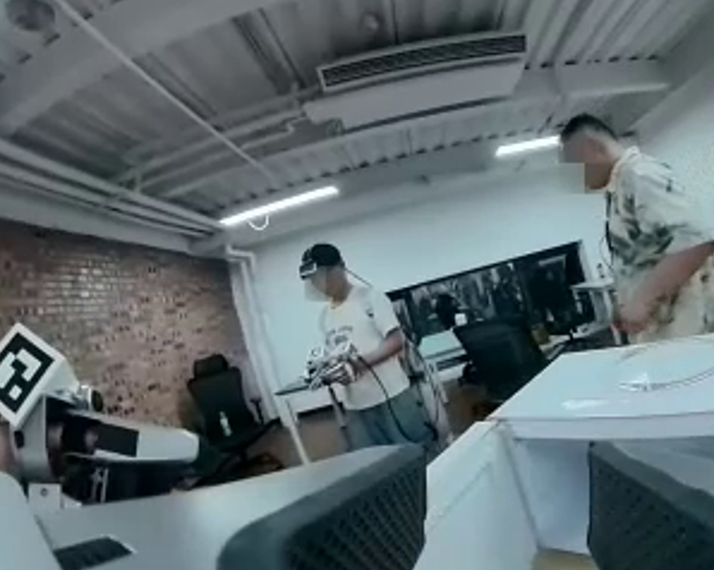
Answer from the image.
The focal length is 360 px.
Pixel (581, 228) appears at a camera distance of 415.6 cm.
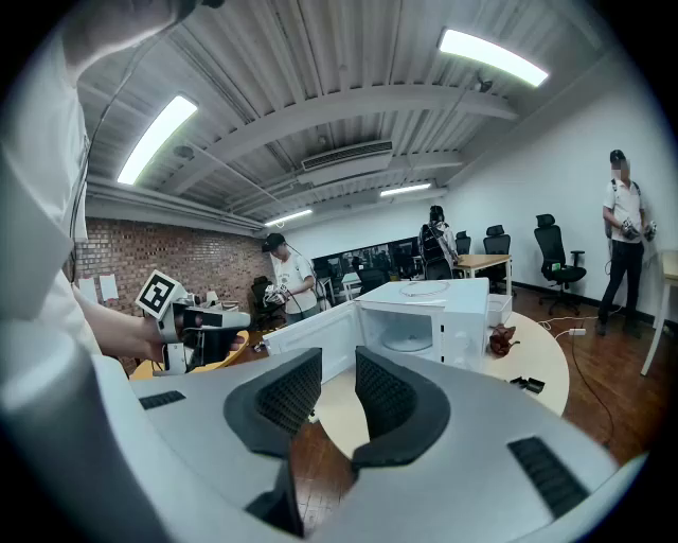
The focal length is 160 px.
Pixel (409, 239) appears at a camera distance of 455.4 cm.
